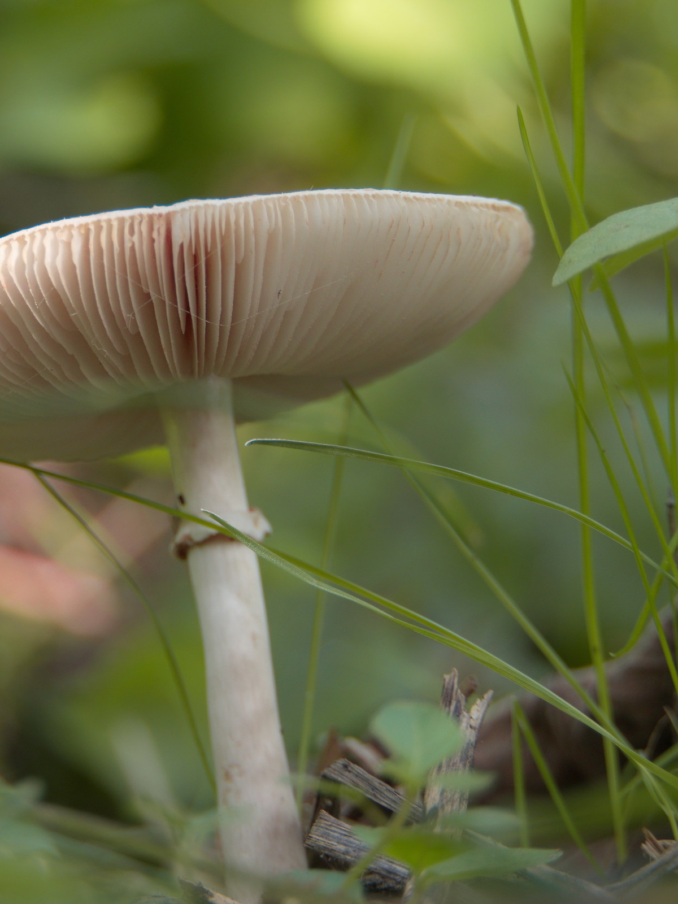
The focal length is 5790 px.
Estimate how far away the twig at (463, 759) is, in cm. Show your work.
Edge pixels: (455, 668), (430, 815)
Physical size ≈ 1.9 cm
Size in the image = √((455 − 430)² + (815 − 668)²) = 149 px
Distance from the camera = focal length × physical size ÷ size in the image = 5790 × 1.9 ÷ 149 = 73.8 cm
